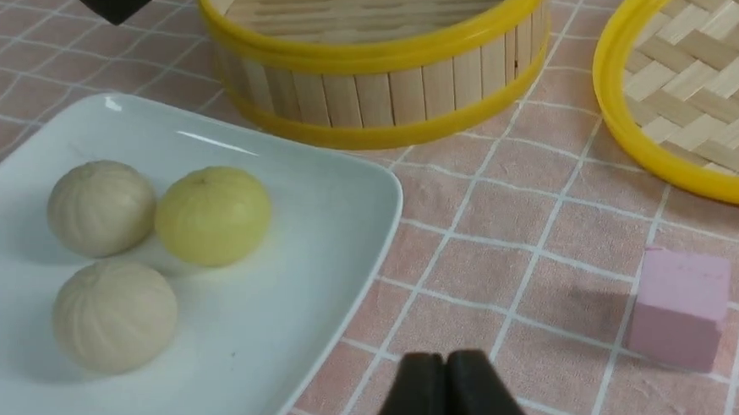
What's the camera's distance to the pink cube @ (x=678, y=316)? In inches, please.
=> Approximately 12.0 in.
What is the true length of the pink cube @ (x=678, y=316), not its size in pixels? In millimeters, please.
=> I'd guess 48 mm.
